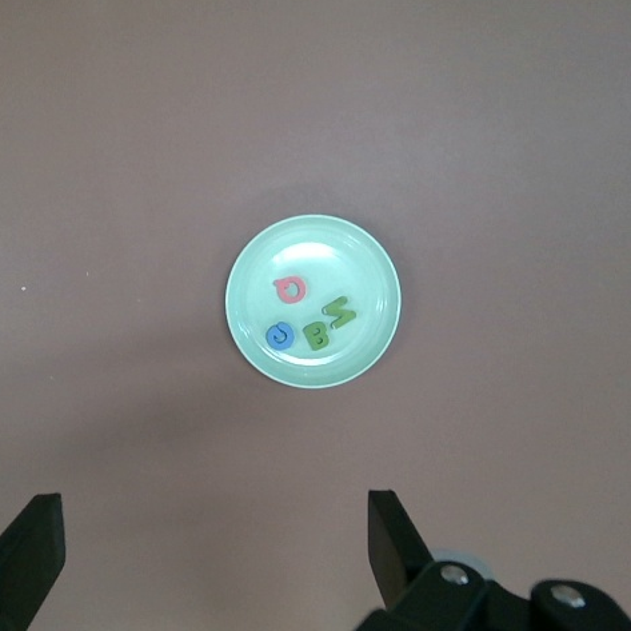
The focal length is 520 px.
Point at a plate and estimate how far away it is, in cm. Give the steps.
Position in the image: (314, 290)
Edges: (226, 301), (400, 301)
Size in pixels = 400 - 226 = 174 px
True size ≈ 19.8 cm
Distance from the camera = focal length * true size / size in pixels = 520 * 19.8 / 174 = 59.2 cm
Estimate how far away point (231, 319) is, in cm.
59.5
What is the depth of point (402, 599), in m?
0.098
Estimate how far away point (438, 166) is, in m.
0.583
